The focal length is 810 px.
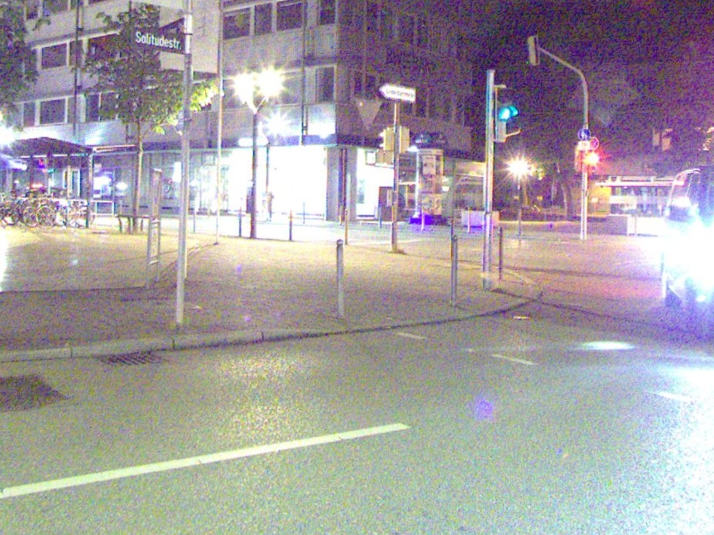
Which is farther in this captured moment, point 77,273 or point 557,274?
point 557,274

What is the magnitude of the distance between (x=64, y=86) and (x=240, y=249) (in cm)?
3789

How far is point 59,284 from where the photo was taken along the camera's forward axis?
10692 millimetres

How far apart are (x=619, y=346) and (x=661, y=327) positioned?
1.65 meters

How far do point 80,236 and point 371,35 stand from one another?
24779 millimetres

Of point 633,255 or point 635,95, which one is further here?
point 635,95

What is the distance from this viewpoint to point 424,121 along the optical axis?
4445 cm

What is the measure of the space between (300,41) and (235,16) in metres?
5.75

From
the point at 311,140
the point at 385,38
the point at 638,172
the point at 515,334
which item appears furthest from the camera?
the point at 638,172

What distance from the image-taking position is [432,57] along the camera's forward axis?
4450 centimetres

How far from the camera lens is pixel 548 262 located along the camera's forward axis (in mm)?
18287

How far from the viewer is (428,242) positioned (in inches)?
901

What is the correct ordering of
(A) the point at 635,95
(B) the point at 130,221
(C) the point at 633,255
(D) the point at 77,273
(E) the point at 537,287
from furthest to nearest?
(A) the point at 635,95 → (B) the point at 130,221 → (C) the point at 633,255 → (E) the point at 537,287 → (D) the point at 77,273

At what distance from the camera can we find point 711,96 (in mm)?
46208

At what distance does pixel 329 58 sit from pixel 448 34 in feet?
37.9

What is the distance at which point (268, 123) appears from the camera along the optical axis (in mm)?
39915

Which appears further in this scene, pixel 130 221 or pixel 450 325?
pixel 130 221

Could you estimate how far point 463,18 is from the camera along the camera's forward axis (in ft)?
156

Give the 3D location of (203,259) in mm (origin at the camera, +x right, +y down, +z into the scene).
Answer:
(-2785, -133, 14484)

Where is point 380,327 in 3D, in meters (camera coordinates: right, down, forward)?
(0.22, 0.61, 8.89)

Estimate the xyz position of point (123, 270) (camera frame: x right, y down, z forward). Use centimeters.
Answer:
(-357, 6, 1219)

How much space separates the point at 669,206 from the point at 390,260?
702 cm

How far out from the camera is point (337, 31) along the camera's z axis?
37449mm
